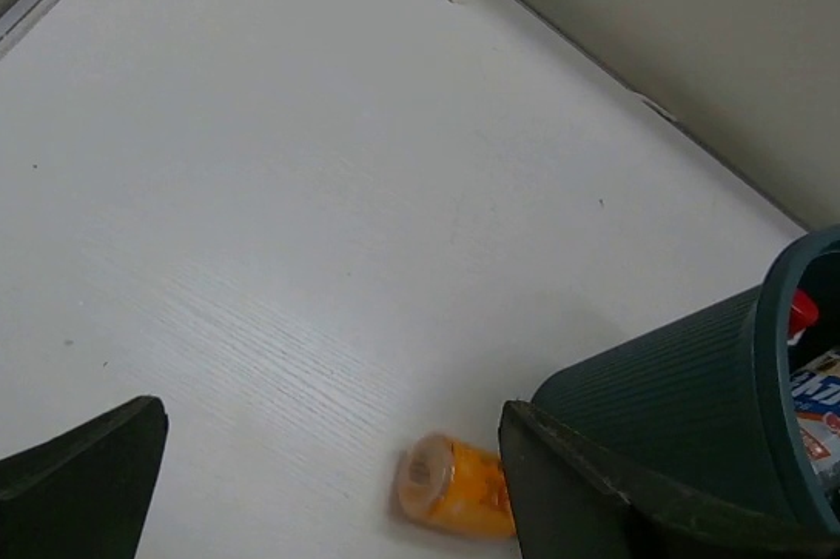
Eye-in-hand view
### Up or down: where is the orange bottle in the image relative to the red cap near (x=805, y=322)?
down

### Looking at this image, would you say the bin near (x=689, y=399) sits within 600 millimetres of the gripper's fingertips in a direct line?
yes

### Please indicate whether the robot's gripper is to the left or right of the red cap near (x=805, y=322) in the image.
left

